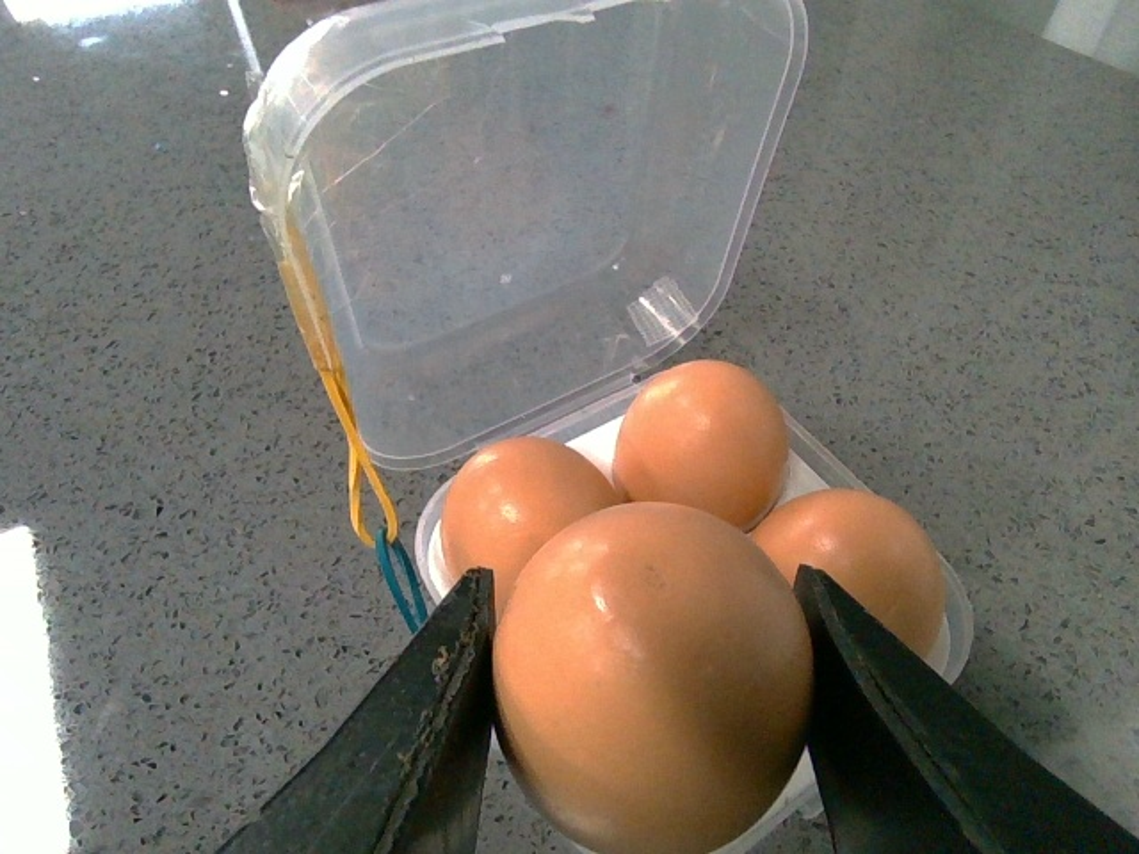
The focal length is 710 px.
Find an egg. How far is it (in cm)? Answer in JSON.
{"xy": [654, 641], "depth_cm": 7.5}
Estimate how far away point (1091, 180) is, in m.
0.33
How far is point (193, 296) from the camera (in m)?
0.28
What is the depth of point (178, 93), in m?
0.40
